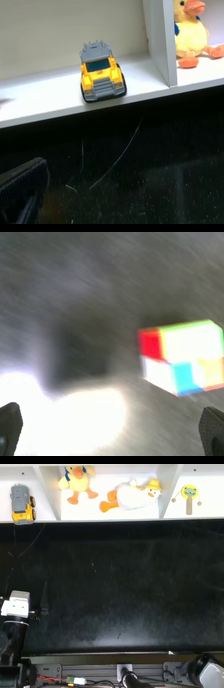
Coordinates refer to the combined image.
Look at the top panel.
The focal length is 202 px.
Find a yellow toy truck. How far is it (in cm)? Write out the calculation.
Position in the image: (101, 71)
Edge pixels: (82, 74), (119, 66)
Apparent size = sqrt((119 - 82)^2 + (74 - 66)^2) = 38 px
Real size: about 5.3 cm
Distance from the camera = focal length * real size / apparent size = 202 * 5.3 / 38 = 28.2 cm
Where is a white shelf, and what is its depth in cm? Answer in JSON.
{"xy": [51, 102], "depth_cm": 32.1}
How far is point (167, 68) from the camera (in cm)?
29.3
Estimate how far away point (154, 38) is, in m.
0.356
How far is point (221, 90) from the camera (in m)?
0.444
